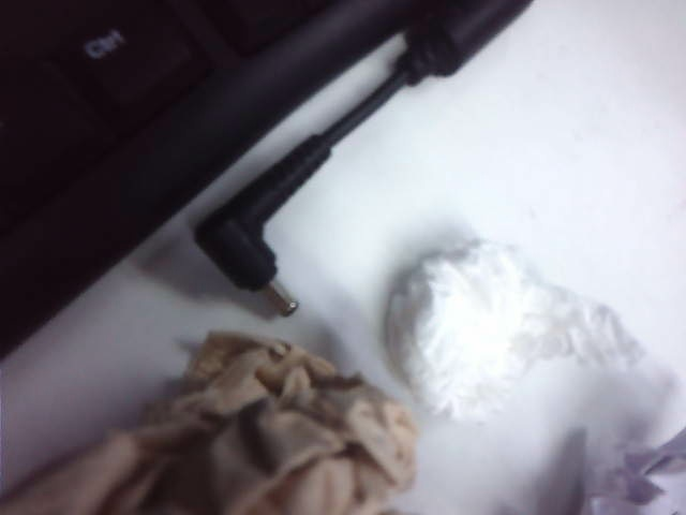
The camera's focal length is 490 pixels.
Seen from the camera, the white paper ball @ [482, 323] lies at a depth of 10.9 centimeters.
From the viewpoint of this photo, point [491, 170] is 12.8 centimeters away.
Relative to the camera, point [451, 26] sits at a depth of 11.7 centimeters.
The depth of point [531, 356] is 11.4 centimeters.
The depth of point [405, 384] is 11.2 centimeters.
